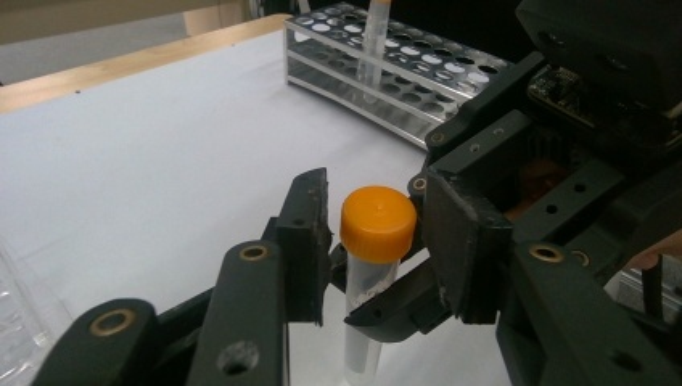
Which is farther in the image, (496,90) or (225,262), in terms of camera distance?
(496,90)

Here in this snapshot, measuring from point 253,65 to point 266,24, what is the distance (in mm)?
206

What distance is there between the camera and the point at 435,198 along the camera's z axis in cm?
9.1

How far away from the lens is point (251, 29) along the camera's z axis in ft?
1.889

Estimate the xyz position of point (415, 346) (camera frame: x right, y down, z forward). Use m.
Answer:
(0.044, 0.090, 0.204)

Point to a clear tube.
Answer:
(364, 354)

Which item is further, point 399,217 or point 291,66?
point 291,66

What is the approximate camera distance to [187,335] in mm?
67

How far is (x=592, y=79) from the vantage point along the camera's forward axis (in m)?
0.119

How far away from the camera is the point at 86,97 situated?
35.5cm

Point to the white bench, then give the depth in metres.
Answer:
(161, 151), 0.305 metres

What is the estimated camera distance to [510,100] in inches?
5.58

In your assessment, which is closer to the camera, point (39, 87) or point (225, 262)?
point (225, 262)

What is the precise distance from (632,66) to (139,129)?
1.164 ft

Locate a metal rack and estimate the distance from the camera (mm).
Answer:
(402, 73), 309 mm

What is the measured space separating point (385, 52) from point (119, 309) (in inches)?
12.60

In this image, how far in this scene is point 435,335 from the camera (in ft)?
0.687

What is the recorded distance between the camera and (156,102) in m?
0.360

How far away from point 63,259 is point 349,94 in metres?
0.276

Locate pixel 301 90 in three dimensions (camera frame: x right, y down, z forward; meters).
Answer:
(-0.045, -0.118, 0.402)
